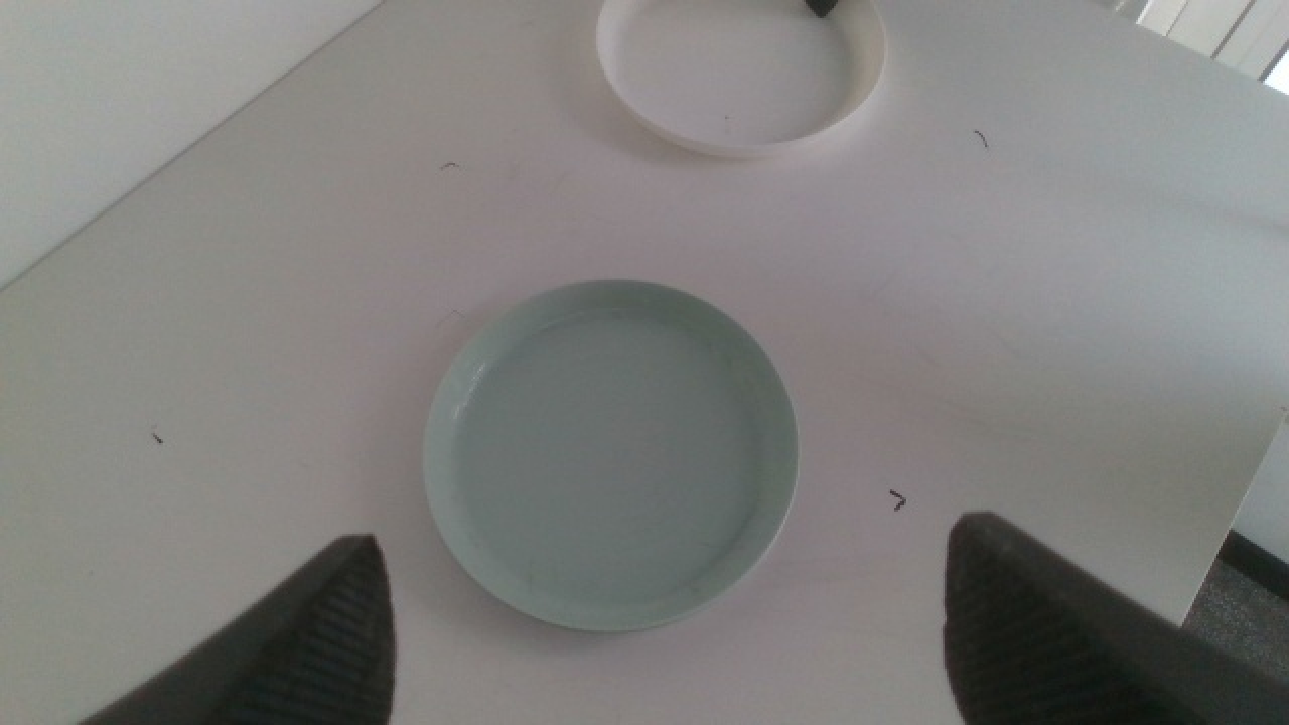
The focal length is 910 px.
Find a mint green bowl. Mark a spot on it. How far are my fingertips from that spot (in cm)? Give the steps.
Where the fingertips would meet: at (683, 585), depth ≈ 11.9 cm
Mint green bowl: at (611, 431), depth ≈ 48.8 cm
Ahead = object depth − fingertip depth = 48.8 − 11.9 = 36.9 cm
Right of the fingertips ≈ -2.7 cm
Down from the fingertips ≈ 0.6 cm
Distance = √(ahead² + right² + down²) = √(36.9² + (-2.7)² + 0.6²) = 37.0 cm
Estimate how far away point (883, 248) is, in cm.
55.1
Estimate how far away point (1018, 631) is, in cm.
9.8
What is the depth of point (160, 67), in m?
0.520
